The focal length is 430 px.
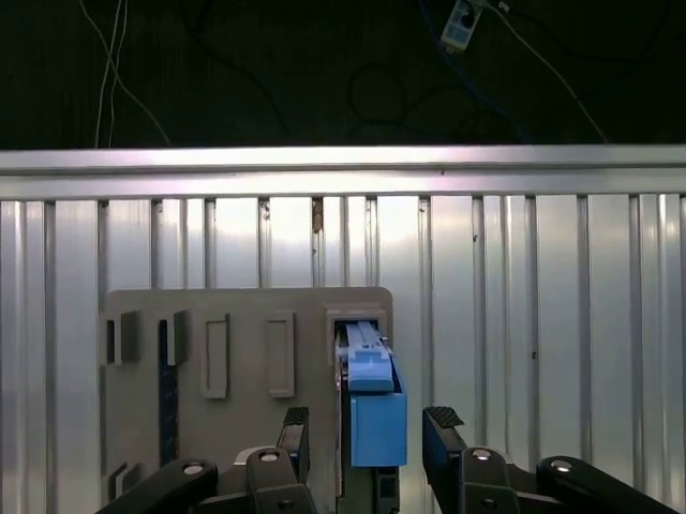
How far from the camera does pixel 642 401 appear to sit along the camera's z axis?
314 millimetres

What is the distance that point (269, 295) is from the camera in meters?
0.31

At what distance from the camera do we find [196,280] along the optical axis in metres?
0.31

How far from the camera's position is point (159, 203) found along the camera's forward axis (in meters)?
0.32

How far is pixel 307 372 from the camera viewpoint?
11.92 inches

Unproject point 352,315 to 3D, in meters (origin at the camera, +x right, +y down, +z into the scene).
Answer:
(0.007, 0.034, 0.271)

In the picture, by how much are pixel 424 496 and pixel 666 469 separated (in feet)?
0.59

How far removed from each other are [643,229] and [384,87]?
3.025 feet

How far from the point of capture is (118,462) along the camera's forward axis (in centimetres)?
30.4

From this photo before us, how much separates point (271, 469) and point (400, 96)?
1141 millimetres

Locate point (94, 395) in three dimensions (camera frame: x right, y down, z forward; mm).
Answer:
(-181, 99, 311)

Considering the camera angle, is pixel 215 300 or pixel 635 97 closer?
pixel 215 300

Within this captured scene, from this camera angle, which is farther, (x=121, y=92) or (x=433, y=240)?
(x=121, y=92)

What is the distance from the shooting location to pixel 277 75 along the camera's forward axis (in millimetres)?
1120

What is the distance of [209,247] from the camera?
0.32m

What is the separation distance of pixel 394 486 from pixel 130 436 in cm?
22.8

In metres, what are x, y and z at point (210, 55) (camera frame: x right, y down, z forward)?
(-0.345, -0.549, 1.122)

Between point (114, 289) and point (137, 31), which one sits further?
point (137, 31)

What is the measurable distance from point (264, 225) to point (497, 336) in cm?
19.3

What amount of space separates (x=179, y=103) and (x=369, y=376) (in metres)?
1.16

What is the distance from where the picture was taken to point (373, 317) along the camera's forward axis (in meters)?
0.27
